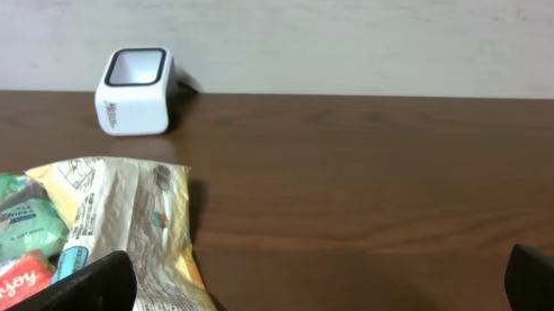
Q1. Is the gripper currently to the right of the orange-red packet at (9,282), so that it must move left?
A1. Yes

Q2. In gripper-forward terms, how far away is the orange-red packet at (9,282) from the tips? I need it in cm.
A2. 10.4 cm

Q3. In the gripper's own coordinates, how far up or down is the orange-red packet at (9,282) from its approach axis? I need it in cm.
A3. Down by 10.3 cm

